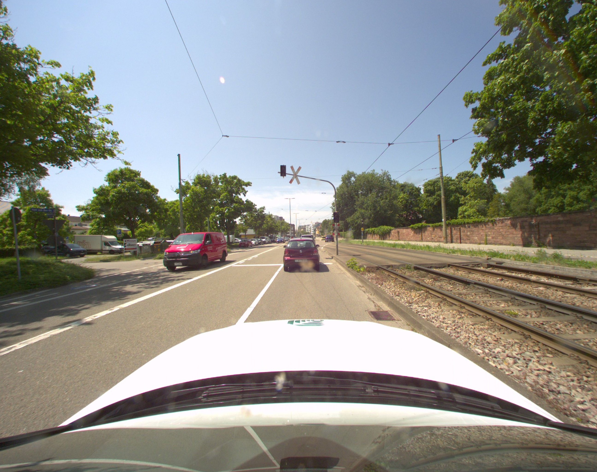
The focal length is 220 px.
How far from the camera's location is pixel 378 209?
169 feet

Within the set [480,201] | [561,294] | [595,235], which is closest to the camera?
[561,294]

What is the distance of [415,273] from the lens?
8671mm

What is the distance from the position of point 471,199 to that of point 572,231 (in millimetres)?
71977

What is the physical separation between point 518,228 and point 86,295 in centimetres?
2288

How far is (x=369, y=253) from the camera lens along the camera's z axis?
16.5m

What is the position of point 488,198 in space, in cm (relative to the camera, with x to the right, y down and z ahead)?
(6335, -1232, 7607)

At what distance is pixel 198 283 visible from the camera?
7726 mm

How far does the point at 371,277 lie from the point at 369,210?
161ft

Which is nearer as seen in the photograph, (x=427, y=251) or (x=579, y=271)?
(x=579, y=271)

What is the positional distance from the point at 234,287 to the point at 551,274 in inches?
393

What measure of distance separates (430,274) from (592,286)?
145 inches

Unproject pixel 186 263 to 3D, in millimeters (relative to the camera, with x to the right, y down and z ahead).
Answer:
(-5937, 1436, 11427)

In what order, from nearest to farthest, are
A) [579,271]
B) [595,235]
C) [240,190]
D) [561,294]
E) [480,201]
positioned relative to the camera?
[561,294] → [579,271] → [595,235] → [240,190] → [480,201]

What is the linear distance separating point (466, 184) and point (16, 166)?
302 ft

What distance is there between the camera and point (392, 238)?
3744 centimetres

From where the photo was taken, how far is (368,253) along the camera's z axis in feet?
54.3

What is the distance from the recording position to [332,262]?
1286cm

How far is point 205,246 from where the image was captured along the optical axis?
39.5ft

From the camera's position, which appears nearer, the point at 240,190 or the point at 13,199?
the point at 13,199

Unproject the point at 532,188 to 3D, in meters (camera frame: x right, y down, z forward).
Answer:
(14.16, -2.82, 13.75)

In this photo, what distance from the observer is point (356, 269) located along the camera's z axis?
29.2 ft

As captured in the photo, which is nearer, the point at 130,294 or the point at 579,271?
the point at 130,294
